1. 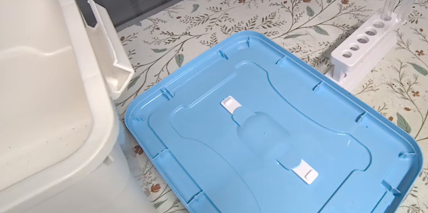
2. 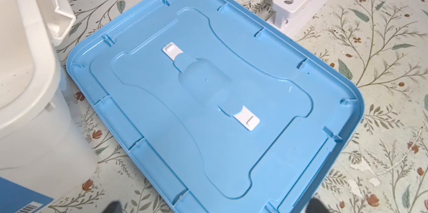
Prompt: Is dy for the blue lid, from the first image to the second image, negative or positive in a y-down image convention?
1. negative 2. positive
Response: 1

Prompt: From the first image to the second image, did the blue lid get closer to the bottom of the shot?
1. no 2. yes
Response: 1

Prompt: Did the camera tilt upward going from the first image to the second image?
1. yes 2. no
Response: 2

